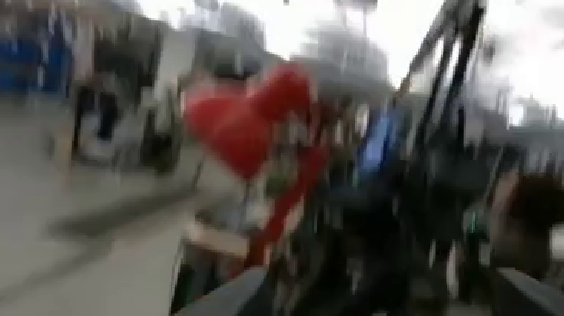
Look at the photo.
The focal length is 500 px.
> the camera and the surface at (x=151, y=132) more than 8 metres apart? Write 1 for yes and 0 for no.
0
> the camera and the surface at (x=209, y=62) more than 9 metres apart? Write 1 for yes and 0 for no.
0
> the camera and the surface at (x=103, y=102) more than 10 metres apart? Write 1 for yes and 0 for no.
0
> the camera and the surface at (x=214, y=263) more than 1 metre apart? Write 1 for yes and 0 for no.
1
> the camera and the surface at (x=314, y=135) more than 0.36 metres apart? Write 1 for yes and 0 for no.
1
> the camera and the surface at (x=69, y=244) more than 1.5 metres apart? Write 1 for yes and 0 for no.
1
